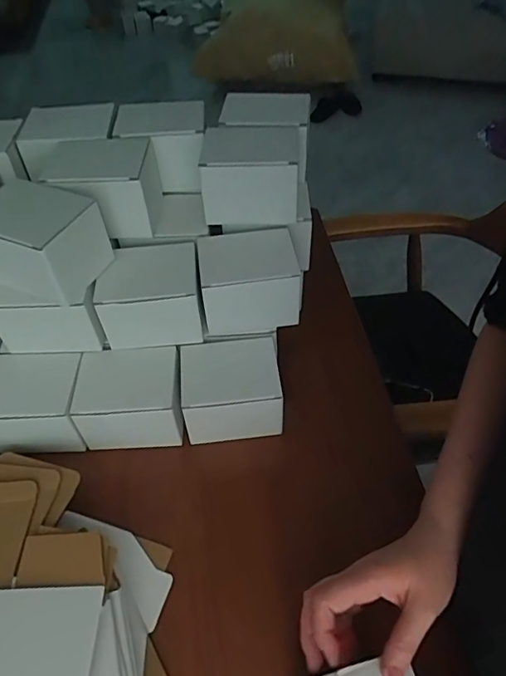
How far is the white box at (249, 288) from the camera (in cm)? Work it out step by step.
Edge pixels: (250, 231), (249, 334)
True size ≈ 12.5 cm
Size in the image = √((250 − 249)² + (334 − 231)²) = 103 px
Focal length ≈ 500 px
Distance = focal length × true size / size in the image = 500 × 12.5 / 103 = 60.7 cm
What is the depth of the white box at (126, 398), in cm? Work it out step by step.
Edge pixels: (69, 409), (181, 409)
True size ≈ 13.5 cm
Size in the image = 181 − 69 = 112 px
Distance = focal length × true size / size in the image = 500 × 13.5 / 112 = 60.3 cm
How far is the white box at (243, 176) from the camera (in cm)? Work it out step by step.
Edge pixels: (199, 174), (298, 174)
True size ≈ 12.1 cm
Size in the image = 298 − 199 = 99 px
Distance = focal length × true size / size in the image = 500 × 12.1 / 99 = 61.1 cm
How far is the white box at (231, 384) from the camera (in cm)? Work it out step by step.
Edge pixels: (230, 340), (230, 441)
True size ≈ 12.2 cm
Size in the image = 441 − 340 = 101 px
Distance = focal length × true size / size in the image = 500 × 12.2 / 101 = 60.4 cm
